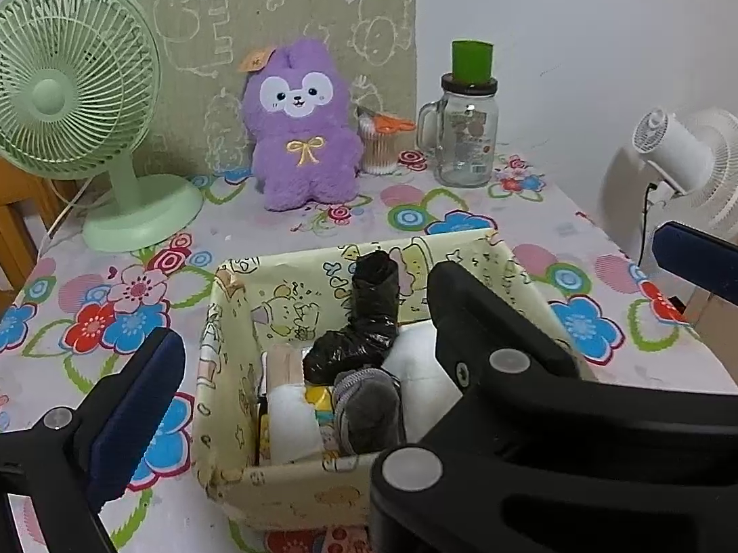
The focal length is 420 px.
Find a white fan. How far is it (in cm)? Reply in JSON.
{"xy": [684, 151], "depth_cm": 52.4}
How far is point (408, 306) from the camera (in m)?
0.30
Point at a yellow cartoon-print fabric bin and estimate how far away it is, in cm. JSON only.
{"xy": [286, 298], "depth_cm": 28.0}
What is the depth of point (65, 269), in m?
0.42
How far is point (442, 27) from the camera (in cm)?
55.5
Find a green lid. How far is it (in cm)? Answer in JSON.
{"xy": [470, 56], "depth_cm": 45.3}
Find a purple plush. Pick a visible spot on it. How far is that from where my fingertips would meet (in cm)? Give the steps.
Where the fingertips would meet: at (340, 325), depth ~ 13.1 cm
Purple plush: at (309, 151), depth ~ 48.2 cm
Ahead = object depth - fingertip depth = 48.2 - 13.1 = 35.1 cm
Right of the fingertips ~ -3.7 cm
Down from the fingertips ~ -11.1 cm
Straight-line distance = sqrt(ahead**2 + right**2 + down**2) = sqrt(35.1**2 + (-3.7)**2 + (-11.1)**2) = 37.0 cm
